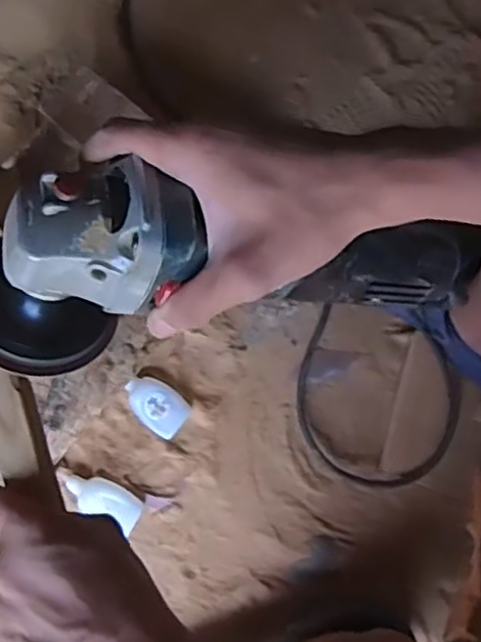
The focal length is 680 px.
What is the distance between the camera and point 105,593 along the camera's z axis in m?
0.35

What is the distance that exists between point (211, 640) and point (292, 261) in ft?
1.54

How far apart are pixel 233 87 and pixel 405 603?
56.3 centimetres

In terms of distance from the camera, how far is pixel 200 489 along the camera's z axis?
704mm

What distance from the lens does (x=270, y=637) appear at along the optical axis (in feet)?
2.18

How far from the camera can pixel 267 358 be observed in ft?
2.39

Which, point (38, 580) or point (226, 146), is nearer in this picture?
point (226, 146)

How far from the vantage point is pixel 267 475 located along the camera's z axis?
0.71m

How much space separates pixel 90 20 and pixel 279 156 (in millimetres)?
573

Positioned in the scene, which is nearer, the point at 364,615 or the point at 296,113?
the point at 364,615

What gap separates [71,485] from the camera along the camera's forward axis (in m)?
0.68

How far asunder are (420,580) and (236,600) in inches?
6.96

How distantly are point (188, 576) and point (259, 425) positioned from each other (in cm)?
16.1

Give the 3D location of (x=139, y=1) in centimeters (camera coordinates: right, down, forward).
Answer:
(-12.1, -38.1, 77.7)

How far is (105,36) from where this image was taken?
0.77m

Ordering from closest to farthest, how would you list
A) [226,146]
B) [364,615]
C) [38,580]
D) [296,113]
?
[226,146]
[38,580]
[364,615]
[296,113]

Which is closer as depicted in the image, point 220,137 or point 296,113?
point 220,137

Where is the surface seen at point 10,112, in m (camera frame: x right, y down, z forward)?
(-0.265, -0.240, 0.742)

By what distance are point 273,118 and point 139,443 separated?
0.39 meters

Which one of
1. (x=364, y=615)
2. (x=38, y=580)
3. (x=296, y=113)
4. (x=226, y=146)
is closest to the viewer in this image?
(x=226, y=146)

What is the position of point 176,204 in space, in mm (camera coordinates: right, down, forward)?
(-31, -56, 322)

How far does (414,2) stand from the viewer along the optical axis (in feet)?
2.68

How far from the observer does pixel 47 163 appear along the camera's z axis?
0.58m
